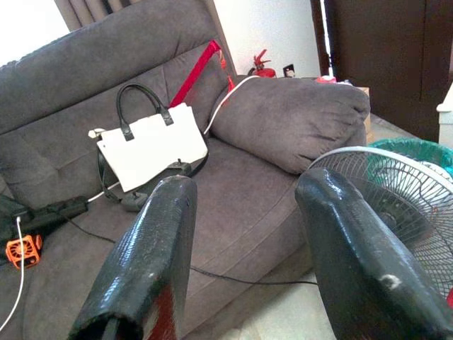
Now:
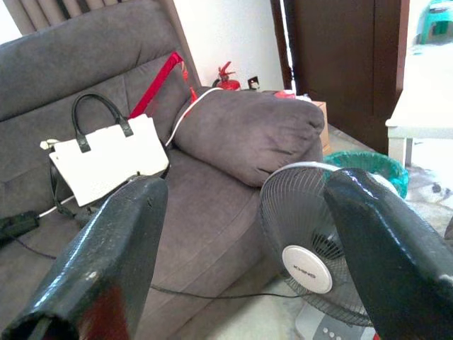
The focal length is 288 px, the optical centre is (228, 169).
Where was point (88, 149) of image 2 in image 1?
[132, 137]
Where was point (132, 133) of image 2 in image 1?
[172, 122]
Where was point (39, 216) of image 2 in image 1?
[88, 200]
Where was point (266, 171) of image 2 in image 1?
[308, 158]
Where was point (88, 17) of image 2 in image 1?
[130, 10]
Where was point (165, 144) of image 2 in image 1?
[203, 133]
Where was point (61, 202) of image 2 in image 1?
[108, 188]
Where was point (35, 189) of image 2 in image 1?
[84, 175]
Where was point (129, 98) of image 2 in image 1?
[168, 87]
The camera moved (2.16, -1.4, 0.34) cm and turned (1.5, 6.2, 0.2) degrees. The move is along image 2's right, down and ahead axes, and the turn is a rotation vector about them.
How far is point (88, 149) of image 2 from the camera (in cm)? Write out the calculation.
In image 1: (132, 137)
Lens distortion: small
Corrected for the turn = (132, 137) rotated by (-1.5, -6.2, -0.2) degrees = (96, 144)
Parallax in x = 96 - 88 = 8 px, too small to triangulate
Estimated depth ≈ 80.6 cm
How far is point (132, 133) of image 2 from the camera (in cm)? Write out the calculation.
In image 1: (172, 122)
Lens distortion: small
Corrected for the turn = (172, 122) rotated by (-1.5, -6.2, -0.2) degrees = (139, 129)
Parallax in x = 139 - 132 = 7 px, too small to triangulate
Estimated depth ≈ 85.0 cm
